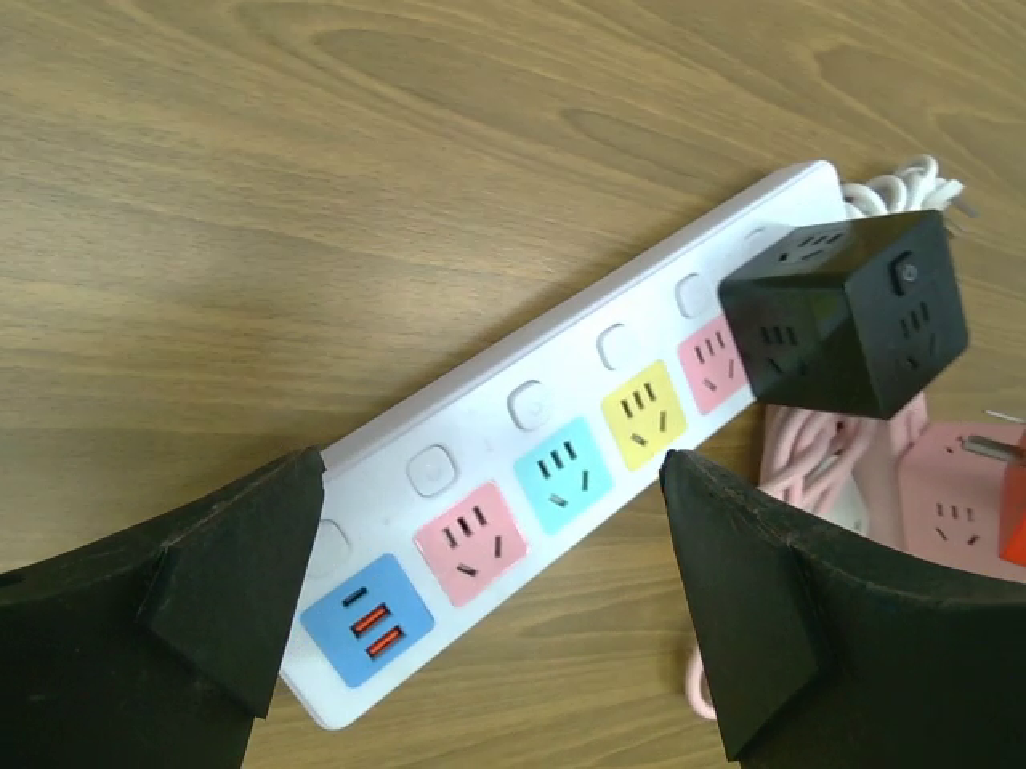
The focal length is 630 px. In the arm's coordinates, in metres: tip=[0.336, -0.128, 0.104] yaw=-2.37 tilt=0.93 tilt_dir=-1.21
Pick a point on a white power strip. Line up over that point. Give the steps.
White power strip: at (478, 479)
Going straight down, the gripper lands at: (413, 434)
Gap right in the image ≈ 0.023 m
Gap up in the image ≈ -0.017 m
Image right, in the arm's axes = (cos(yaw), sin(yaw)) = (cos(-2.37), sin(-2.37)) = (-0.717, -0.697)
Image up, in the arm's axes = (-sin(yaw), cos(yaw)) = (0.697, -0.717)
Move = gap right × image right + gap up × image up = 0.023 × (-0.717, -0.697) + (-0.017) × (0.697, -0.717) = (-0.028, -0.004) m
New position = tip + move = (0.336, -0.128) + (-0.028, -0.004) = (0.308, -0.132) m
Distance to move = √((-0.028)² + (-0.004)²) = 0.028 m
Lined up to begin with (within 0.02 m)? 0.028 ≥ 0.02, so no
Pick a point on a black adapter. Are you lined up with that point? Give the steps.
Black adapter: at (845, 316)
Going straight down, the gripper lands at: (413, 434)
Gap right in the image ≈ 0.133 m
Gap up in the image ≈ 0.036 m
Image right, in the arm's axes = (cos(yaw), sin(yaw)) = (cos(-2.37), sin(-2.37)) = (-0.717, -0.697)
Image up, in the arm's axes = (-sin(yaw), cos(yaw)) = (0.697, -0.717)
Move = gap right × image right + gap up × image up = 0.133 × (-0.717, -0.697) + 0.036 × (0.697, -0.717) = (-0.070, -0.119) m
New position = tip + move = (0.336, -0.128) + (-0.070, -0.119) = (0.266, -0.247) m
Distance to move = √((-0.070)² + (-0.119)²) = 0.138 m
Lined up (within 0.02 m)? 0.138 ≥ 0.02, so no
